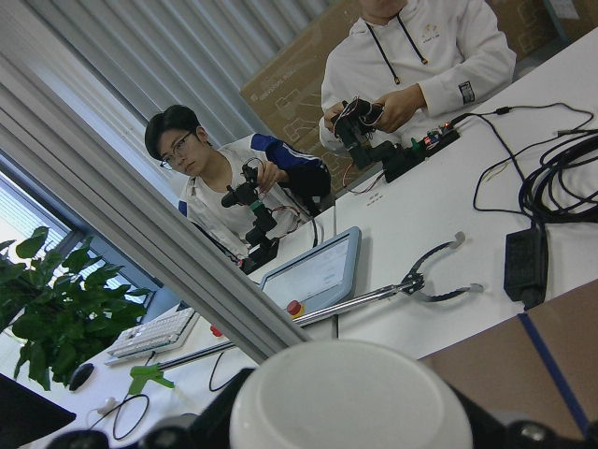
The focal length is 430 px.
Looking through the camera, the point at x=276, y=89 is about 276 centimeters away.
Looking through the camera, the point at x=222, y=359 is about 99 centimeters away.
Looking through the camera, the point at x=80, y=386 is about 146 centimeters away.
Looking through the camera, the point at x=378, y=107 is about 114 centimeters away.
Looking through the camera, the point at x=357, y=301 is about 76 centimeters away.
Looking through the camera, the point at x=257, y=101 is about 279 centimeters away.
